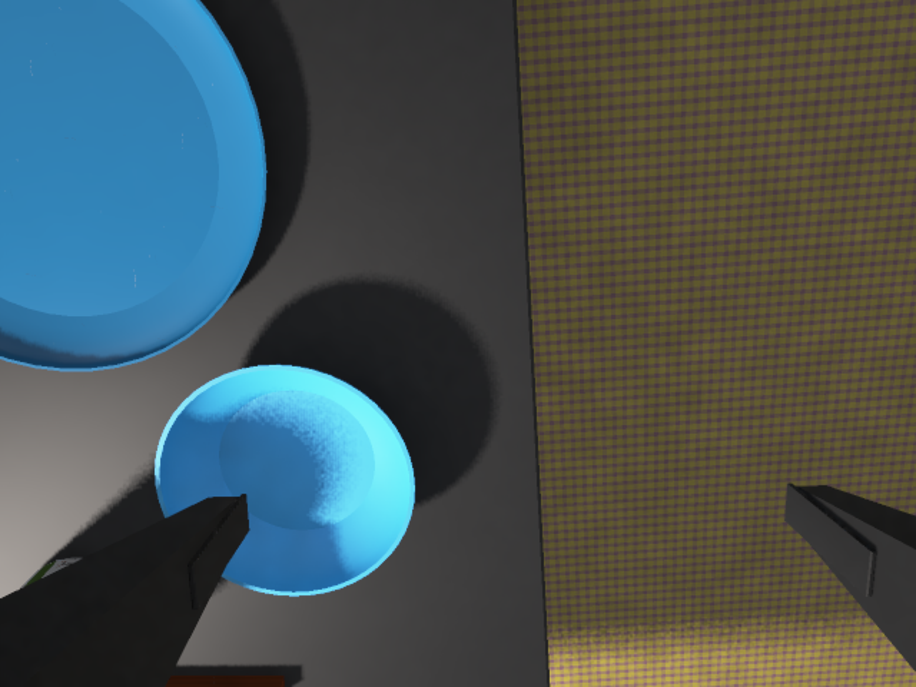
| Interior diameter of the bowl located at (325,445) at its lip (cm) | 13 |
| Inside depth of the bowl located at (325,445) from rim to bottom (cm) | 3 |
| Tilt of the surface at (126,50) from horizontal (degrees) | 0 |
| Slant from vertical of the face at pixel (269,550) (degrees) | 44 |
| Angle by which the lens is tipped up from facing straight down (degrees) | 17 |
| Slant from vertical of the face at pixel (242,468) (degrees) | 90 |
